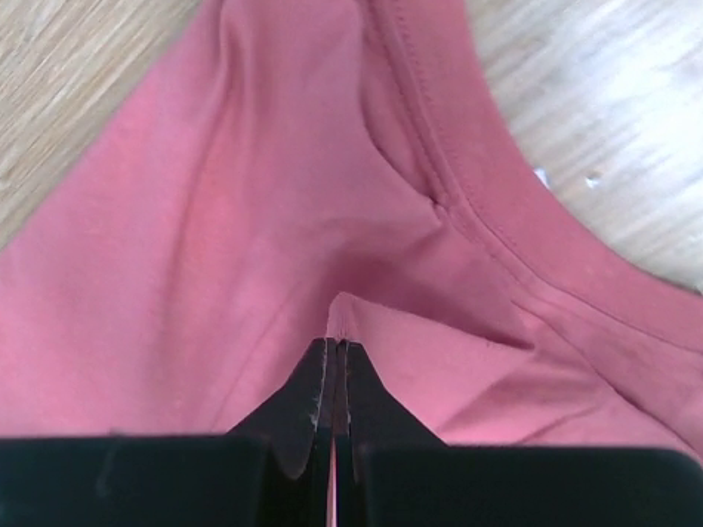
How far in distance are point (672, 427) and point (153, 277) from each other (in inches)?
7.89

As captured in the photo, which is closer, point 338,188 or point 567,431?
point 338,188

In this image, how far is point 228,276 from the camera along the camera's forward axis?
21.3 cm

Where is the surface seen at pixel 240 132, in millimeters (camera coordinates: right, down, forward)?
(-37, -44, 196)

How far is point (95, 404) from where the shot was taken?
0.25m

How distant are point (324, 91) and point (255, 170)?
0.119ft

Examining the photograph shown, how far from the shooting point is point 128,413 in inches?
9.67

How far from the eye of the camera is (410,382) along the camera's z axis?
211mm

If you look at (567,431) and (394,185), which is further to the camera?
(567,431)

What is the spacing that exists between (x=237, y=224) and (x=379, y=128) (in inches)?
2.37

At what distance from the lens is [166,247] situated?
212 mm

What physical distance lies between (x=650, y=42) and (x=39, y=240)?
0.23 meters

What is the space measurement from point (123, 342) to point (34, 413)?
0.215 ft

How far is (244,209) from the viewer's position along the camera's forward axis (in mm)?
203

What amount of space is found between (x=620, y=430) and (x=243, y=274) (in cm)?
14.9

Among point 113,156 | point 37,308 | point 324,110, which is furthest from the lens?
point 37,308

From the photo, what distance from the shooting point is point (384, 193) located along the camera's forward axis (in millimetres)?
190

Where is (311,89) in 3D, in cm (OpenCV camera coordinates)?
(-1.3, -5.5, 18.6)

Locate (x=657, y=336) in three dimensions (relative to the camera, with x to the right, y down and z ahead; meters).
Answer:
(0.106, 0.025, 0.200)

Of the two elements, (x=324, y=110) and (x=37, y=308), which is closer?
(x=324, y=110)

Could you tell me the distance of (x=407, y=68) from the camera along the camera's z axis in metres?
0.18

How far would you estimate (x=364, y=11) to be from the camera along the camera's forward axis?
0.18 m

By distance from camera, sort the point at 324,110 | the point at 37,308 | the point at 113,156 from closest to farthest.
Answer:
the point at 324,110 < the point at 113,156 < the point at 37,308
